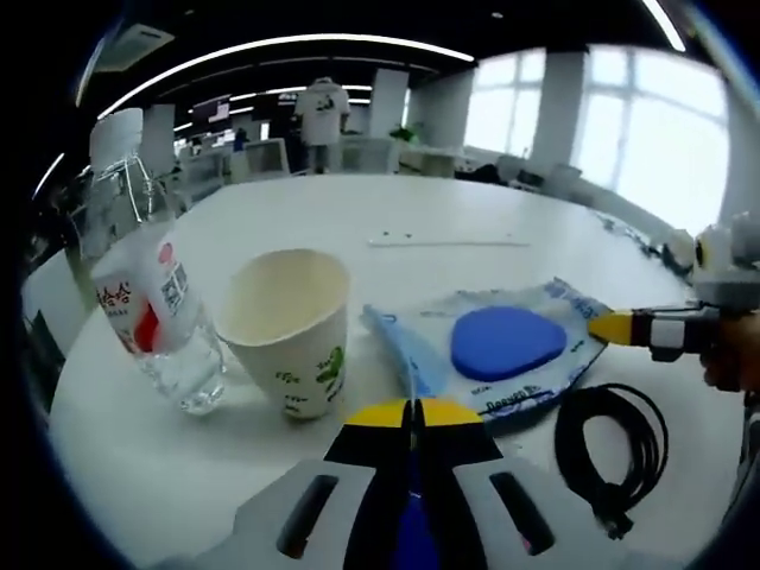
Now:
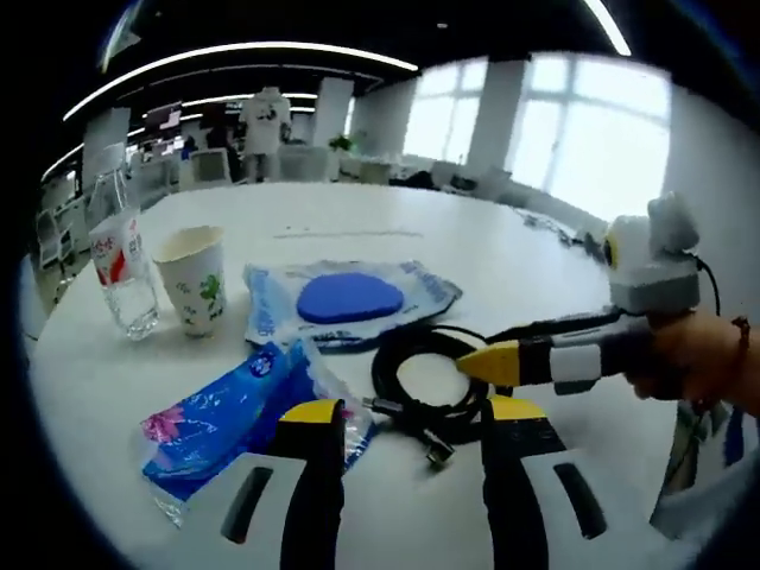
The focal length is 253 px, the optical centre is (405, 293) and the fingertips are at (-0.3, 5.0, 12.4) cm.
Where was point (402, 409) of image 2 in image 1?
[601, 496]
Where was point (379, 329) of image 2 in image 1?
[563, 377]
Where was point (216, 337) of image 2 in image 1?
[335, 414]
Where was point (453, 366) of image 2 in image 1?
[626, 436]
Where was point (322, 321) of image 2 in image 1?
[492, 378]
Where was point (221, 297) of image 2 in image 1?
[344, 366]
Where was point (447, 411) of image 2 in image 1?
[629, 489]
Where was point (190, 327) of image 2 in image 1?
[294, 412]
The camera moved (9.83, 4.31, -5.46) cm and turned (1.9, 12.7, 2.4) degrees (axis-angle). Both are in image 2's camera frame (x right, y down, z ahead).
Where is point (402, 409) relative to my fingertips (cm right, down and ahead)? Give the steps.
Same point in image 1: (601, 496)
Lens distortion: too large to triangulate
Estimated depth ~ 14.8 cm
Right of the camera ~ -0.2 cm
Down from the camera ~ 7.4 cm
Offset = (right, down, depth) - fingertips = (-0.2, 7.4, 14.8) - (-0.3, 5.0, 12.4) = (0.1, 2.4, 2.4) cm
Between the fingers? no
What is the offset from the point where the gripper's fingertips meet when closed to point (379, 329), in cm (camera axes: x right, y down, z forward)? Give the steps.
Same point in image 1: (563, 377)
Lens distortion: too large to triangulate
Estimated depth ~ 21.9 cm
Right of the camera = (x - centre x) * depth / focal length = (379 - 405) * 21.9 / 253 = -2.3 cm
Down from the camera = (y - centre y) * depth / focal length = (329 - 293) * 21.9 / 253 = 3.1 cm
Offset = (right, down, depth) - fingertips = (-2.3, 3.1, 21.9) - (-0.3, 5.0, 12.4) = (-2.0, -1.9, 9.5) cm
Between the fingers? no
